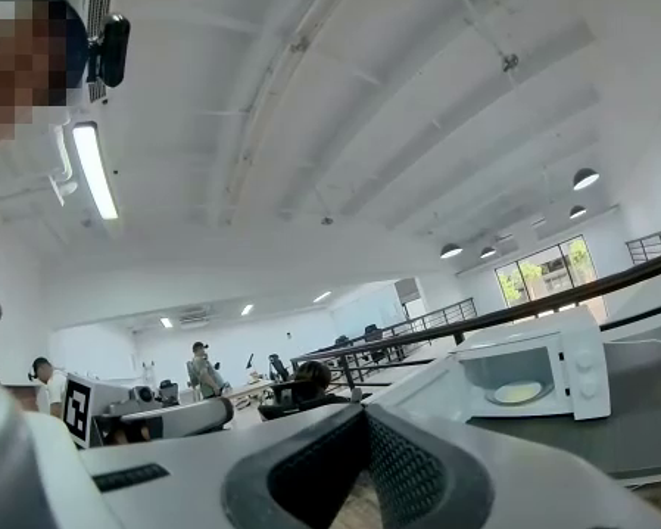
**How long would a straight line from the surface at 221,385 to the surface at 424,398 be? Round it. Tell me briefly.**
3.9 meters or so.

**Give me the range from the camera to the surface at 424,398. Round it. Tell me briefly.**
About 0.5 meters from the camera.

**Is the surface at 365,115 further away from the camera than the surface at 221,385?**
nope

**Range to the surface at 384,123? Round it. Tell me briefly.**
I'd estimate 3.1 meters.

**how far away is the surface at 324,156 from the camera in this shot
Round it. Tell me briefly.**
The depth is 3.5 meters.

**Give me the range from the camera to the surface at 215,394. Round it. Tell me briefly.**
I'd say 3.2 meters.

